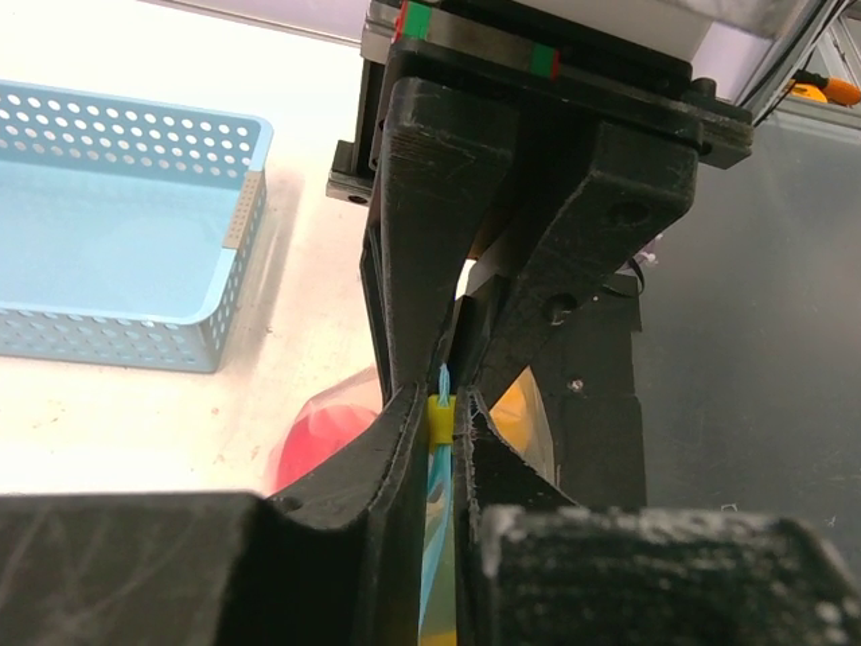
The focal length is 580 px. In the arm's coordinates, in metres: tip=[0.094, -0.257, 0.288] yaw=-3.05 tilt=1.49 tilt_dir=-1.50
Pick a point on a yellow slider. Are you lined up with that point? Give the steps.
Yellow slider: pixel (440, 419)
Where the gripper would land if it went straight down: (378, 594)
Error right in the image ≈ -0.002 m
Error up in the image ≈ -0.011 m (measured parallel to the ground, though from here the point appears above the landing spot)
Image right, in the arm's axes = (cos(yaw), sin(yaw)) = (cos(-3.05), sin(-3.05)) = (-0.996, -0.091)
Image up, in the arm's axes = (-sin(yaw), cos(yaw)) = (0.091, -0.996)
Move = error right × image right + error up × image up = -0.002 × (-0.996, -0.091) + (-0.011) × (0.091, -0.996) = (0.001, 0.011) m
New position = tip + move = (0.094, -0.257) + (0.001, 0.011) = (0.095, -0.246) m
Length of the move = √(0.001² + 0.011²) = 0.011 m
Lined up (within 0.02 m)? 0.011 < 0.02, so yes
